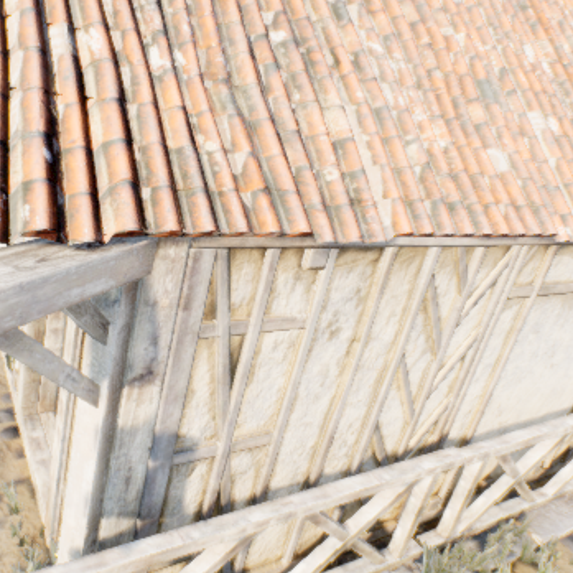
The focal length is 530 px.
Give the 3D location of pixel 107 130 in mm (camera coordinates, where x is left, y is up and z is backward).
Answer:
(808, 703, -2223)

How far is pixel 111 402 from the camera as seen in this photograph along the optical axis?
2.67m

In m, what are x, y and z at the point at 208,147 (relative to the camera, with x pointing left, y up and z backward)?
(0.40, 0.70, -2.54)

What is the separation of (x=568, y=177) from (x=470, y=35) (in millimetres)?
1410

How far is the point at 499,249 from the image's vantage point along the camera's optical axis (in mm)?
4102

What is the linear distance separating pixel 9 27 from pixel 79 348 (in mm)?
1911

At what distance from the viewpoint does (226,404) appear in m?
3.17

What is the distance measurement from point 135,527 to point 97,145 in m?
2.34

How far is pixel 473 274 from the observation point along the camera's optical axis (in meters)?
3.99

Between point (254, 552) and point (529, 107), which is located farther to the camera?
point (529, 107)

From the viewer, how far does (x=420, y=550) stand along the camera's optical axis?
4.88m

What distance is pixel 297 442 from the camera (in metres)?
3.80

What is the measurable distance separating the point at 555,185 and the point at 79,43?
145 inches

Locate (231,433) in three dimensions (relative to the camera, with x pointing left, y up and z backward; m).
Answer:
(0.36, -0.89, -3.31)

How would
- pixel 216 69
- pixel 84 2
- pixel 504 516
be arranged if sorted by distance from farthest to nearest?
pixel 504 516
pixel 216 69
pixel 84 2

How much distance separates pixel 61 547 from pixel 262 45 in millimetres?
3222

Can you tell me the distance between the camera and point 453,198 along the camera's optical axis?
3.55 meters

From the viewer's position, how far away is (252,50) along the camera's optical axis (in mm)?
3021

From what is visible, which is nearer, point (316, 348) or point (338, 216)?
point (338, 216)

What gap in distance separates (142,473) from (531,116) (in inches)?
161

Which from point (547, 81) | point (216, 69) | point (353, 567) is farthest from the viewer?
point (547, 81)

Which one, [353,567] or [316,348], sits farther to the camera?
[353,567]

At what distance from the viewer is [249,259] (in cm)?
279
